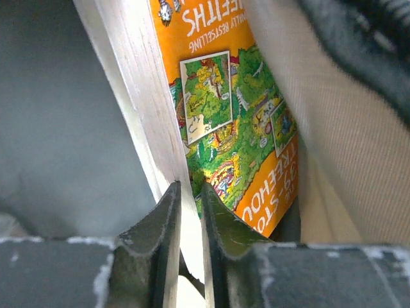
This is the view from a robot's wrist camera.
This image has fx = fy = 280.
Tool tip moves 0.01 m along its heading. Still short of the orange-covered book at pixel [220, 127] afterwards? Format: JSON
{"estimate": true}

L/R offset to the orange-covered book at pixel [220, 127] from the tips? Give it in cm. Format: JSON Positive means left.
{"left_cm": -1.7}

